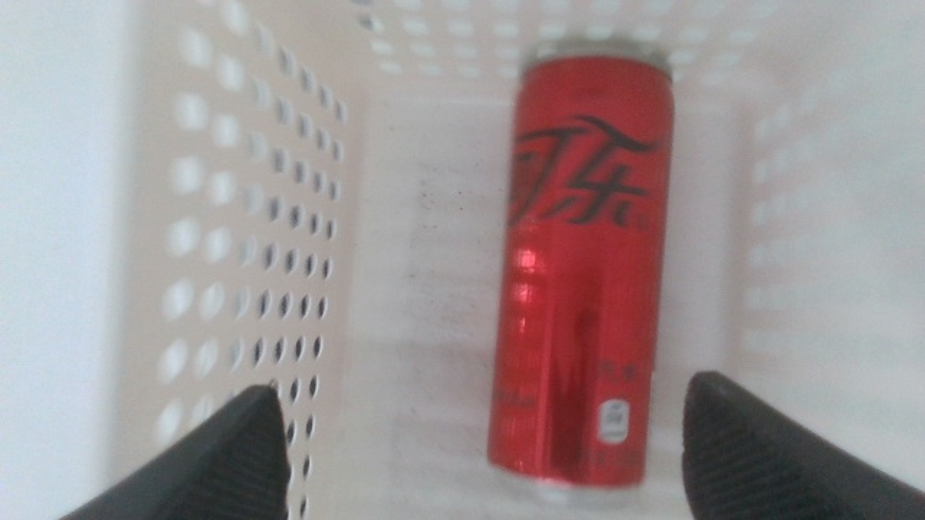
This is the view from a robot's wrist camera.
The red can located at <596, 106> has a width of 5 cm.
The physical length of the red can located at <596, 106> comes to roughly 14 cm.
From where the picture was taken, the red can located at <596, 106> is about 21 cm away.
